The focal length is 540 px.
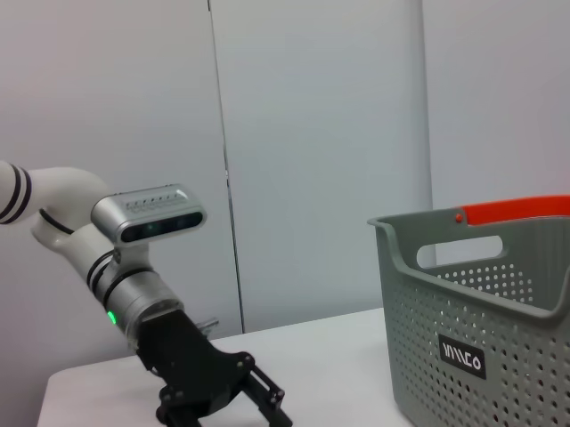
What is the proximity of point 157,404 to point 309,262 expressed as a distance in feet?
1.253

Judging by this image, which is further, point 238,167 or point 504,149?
point 238,167

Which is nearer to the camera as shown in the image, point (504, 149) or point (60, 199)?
point (60, 199)

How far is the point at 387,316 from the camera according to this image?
53.9 cm

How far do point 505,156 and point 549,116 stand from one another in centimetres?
9.7

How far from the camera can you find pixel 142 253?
0.558m

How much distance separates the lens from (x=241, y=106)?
867mm

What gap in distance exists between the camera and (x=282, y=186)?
2.962 ft

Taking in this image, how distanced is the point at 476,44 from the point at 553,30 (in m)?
0.140

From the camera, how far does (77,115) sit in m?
0.810

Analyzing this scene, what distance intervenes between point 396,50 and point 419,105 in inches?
3.96

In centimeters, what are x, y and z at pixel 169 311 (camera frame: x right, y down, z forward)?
(-11.7, 9.4, 52.6)

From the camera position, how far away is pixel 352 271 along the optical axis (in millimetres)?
954

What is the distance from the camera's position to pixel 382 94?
918 mm

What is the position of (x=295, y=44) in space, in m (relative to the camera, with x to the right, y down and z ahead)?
(0.008, -0.275, 0.872)

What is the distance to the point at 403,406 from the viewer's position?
0.537 m

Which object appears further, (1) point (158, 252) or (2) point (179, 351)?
(1) point (158, 252)
